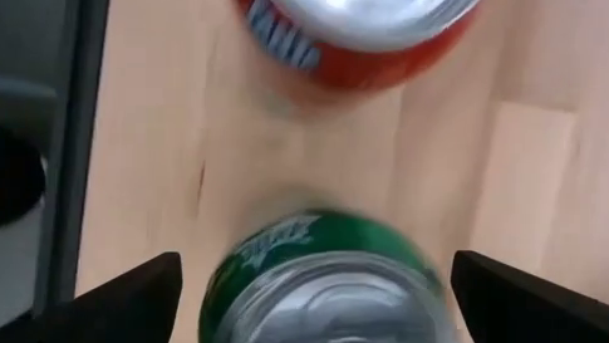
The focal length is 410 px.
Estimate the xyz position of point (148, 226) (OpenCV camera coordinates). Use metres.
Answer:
(-0.079, 0.028, 0.201)

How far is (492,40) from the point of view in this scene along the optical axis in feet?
0.710

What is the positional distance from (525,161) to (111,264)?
8.69 inches

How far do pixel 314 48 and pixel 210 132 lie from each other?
4.81 inches

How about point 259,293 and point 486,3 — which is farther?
point 486,3

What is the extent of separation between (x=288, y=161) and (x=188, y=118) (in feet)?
0.177

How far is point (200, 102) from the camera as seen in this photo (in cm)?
20.3

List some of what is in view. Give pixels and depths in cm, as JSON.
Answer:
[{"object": "green soda can", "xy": [323, 313], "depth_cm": 8.4}]

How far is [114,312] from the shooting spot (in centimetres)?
6.9

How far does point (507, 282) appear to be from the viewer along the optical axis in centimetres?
8.5

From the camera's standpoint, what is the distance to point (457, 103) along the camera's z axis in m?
0.215

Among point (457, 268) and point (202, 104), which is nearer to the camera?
point (457, 268)

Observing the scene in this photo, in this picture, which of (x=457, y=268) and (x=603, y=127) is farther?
(x=603, y=127)

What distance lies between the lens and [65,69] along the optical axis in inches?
7.60

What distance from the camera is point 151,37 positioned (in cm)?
20.0

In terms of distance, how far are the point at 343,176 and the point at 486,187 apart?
0.076 m

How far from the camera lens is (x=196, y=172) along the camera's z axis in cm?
20.3

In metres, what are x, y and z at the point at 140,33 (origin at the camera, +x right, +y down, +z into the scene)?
(-0.081, -0.068, 0.200)
